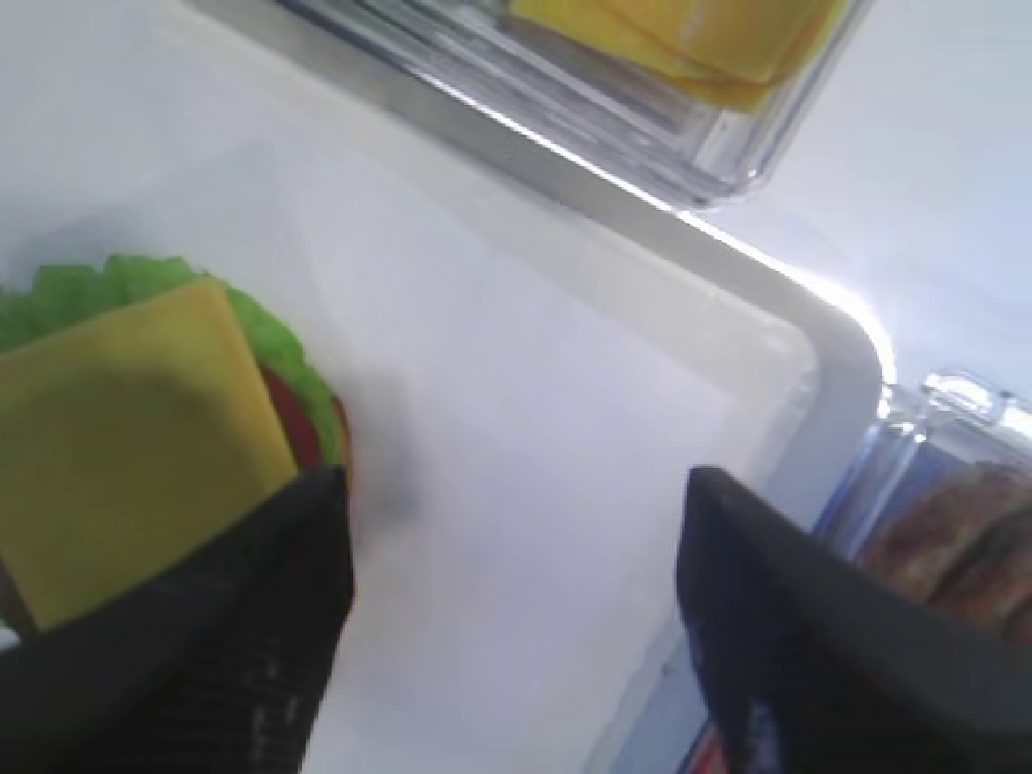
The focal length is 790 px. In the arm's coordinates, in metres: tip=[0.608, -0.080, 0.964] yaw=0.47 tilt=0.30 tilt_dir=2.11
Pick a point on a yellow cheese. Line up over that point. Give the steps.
Yellow cheese: pixel (141, 434)
Going straight down, the gripper lands at: (523, 410)
Offset right in the image ~ -0.098 m
Offset up in the image ~ -0.001 m
Image right, in the arm's axes = (cos(yaw), sin(yaw)) = (cos(0.47), sin(0.47)) = (0.892, 0.453)
Image up, in the arm's axes = (-sin(yaw), cos(yaw)) = (-0.453, 0.892)
Move = offset right * image right + offset up * image up = -0.098 * (0.892, 0.453) + (-0.001) * (-0.453, 0.892) = (-0.087, -0.045) m
Goal = tip + move = (0.608, -0.080) + (-0.087, -0.045) = (0.521, -0.125) m
Distance to move = sqrt((-0.087)**2 + (-0.045)**2) = 0.098 m
Lined up before the move (within 0.02 m)? 0.098 >= 0.02, so no
